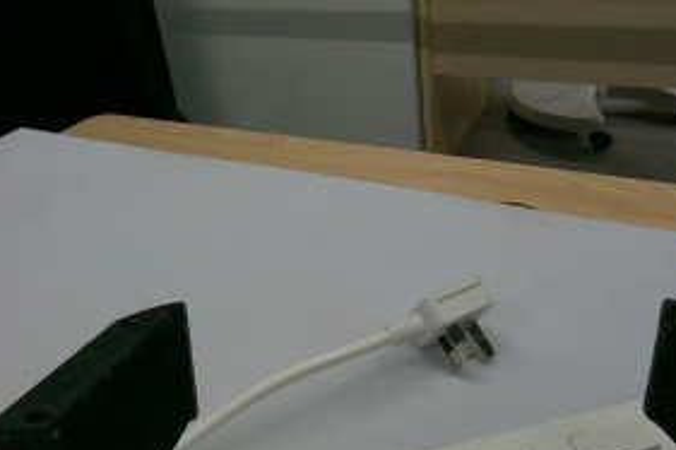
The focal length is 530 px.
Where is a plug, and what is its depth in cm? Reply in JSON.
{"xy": [451, 309], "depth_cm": 24.3}
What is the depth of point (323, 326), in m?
0.291
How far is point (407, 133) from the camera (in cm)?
146.3
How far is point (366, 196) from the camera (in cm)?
39.3
